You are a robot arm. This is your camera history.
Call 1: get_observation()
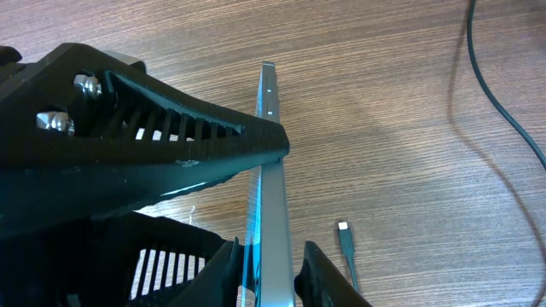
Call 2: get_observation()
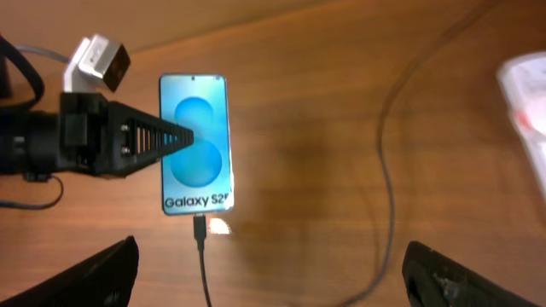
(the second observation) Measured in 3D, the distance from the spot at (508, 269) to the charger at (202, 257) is 36.8 centimetres.
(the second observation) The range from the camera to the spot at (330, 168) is 38.5 centimetres.
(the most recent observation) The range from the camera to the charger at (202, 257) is 40.3 centimetres.
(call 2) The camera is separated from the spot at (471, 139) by 33.6 centimetres.
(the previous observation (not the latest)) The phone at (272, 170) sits 8.8 centimetres from the camera.
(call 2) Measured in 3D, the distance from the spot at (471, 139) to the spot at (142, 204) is 50.1 centimetres.
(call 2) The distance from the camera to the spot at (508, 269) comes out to 28.6 centimetres.
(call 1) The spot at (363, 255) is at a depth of 26.0 centimetres.
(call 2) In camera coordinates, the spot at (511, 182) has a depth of 30.9 centimetres.
